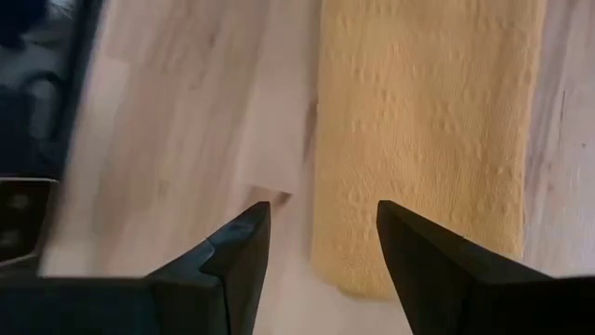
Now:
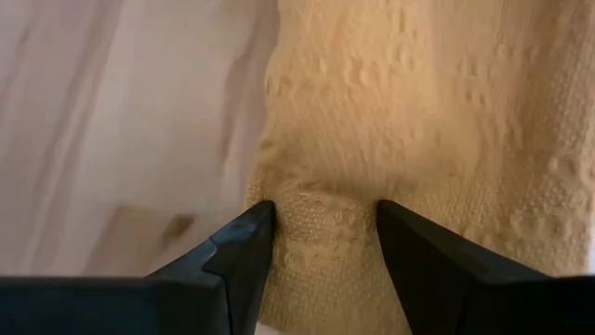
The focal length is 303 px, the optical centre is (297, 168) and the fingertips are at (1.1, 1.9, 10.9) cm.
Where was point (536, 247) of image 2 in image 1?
[492, 220]
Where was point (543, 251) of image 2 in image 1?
[496, 223]
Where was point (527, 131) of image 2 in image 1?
[484, 148]
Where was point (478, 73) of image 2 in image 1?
[449, 110]
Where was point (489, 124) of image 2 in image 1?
[458, 143]
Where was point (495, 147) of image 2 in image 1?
[463, 158]
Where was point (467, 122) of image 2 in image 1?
[441, 143]
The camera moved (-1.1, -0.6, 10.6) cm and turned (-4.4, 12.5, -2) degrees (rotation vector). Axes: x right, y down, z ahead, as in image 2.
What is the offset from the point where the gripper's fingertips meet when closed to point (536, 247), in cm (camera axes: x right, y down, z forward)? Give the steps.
In image 1: (492, 220)
Lens distortion: small
Without the rotation = (492, 220) rotated by (4.4, -12.5, 2) degrees = (406, 197)
Shift in x = 406 − 536 = -130 px
Pixels from centre = 406 − 297 = 109 px
Depth = (focal length × move right − pixels from centre × move ahead) ÷ shift = (303 × (-1.1) − 109 × 10.6) ÷ (-130) = (-333.3 − 1155.4) ÷ (-130) = -1488.7 ÷ (-130) = 11.5 cm
Right of the camera = (x − centre x) × depth ÷ focal length = (536 − 297) × 11.5 ÷ 303 = 9.1 cm
Down from the camera = (y − centre y) × depth ÷ focal length = (247 − 168) × 11.5 ÷ 303 = 3.0 cm
From the fingertips = (right, down, depth) − fingertips = (9.1, 3.0, 11.5) − (1.1, 1.9, 10.9) = (8.0, 1.1, 0.6) cm
Between the fingers? no
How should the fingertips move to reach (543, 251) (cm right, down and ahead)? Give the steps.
In image 1: (496, 223)
Lens distortion: small
Without the rotation = (496, 223) rotated by (4.4, -12.5, 2) degrees = (409, 200)
Shift in x = 409 − 543 = -134 px
Pixels from centre = 409 − 297 = 112 px
Depth = (focal length × move right − pixels from centre × move ahead) ÷ shift = (303 × (-1.1) − 112 × 10.6) ÷ (-134) = (-333.3 − 1187.2) ÷ (-134) = -1520.5 ÷ (-134) = 11.3 cm
Right of the camera = (x − centre x) × depth ÷ focal length = (543 − 297) × 11.3 ÷ 303 = 9.2 cm
Down from the camera = (y − centre y) × depth ÷ focal length = (251 − 168) × 11.3 ÷ 303 = 3.1 cm
From the fingertips = (right, down, depth) − fingertips = (9.2, 3.1, 11.3) − (1.1, 1.9, 10.9) = (8.1, 1.2, 0.4) cm
Between the fingers? no
